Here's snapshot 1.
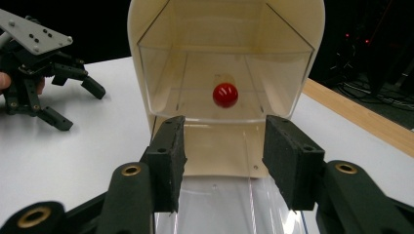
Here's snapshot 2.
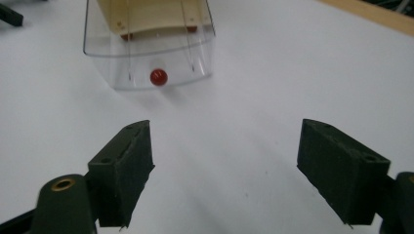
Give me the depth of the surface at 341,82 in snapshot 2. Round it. About 25 cm.
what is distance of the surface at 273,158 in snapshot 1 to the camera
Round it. It's 9 cm away.
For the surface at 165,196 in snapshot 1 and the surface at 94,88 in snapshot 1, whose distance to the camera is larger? I think the surface at 94,88 in snapshot 1.
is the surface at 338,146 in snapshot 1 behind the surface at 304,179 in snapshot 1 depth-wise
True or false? True
